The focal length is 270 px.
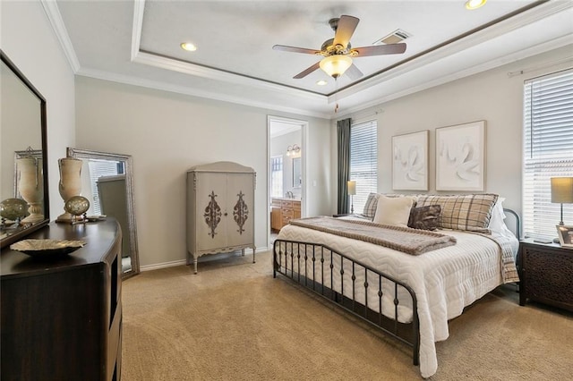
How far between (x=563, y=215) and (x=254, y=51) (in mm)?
3762

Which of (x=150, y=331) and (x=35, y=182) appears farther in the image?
(x=150, y=331)

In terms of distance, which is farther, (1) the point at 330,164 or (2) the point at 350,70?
(1) the point at 330,164

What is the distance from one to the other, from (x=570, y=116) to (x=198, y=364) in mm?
4083

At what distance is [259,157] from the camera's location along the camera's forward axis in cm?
479

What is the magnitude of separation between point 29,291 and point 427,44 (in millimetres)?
3811

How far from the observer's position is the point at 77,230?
1.52 m

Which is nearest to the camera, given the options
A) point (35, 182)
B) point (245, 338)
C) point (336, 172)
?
point (35, 182)

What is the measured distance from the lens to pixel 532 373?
1.73 meters

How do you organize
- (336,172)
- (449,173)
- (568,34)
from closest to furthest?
1. (568,34)
2. (449,173)
3. (336,172)

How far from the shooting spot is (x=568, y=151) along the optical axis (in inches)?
108

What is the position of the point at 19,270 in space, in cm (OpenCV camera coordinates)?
(-80, 24, 80)

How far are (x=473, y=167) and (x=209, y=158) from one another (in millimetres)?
3712

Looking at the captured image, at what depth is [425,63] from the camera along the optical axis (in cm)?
331

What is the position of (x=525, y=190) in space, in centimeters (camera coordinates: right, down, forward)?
(268, 1, 303)

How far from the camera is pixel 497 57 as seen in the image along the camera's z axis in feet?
10.2

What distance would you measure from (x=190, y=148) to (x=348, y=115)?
305cm

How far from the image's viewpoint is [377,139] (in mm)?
4711

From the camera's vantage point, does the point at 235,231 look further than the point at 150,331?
Yes

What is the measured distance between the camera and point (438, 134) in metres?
3.78

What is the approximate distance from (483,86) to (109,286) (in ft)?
13.8

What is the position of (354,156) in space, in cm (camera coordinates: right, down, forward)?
(131, -67, 521)

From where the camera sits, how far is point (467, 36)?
2.85m
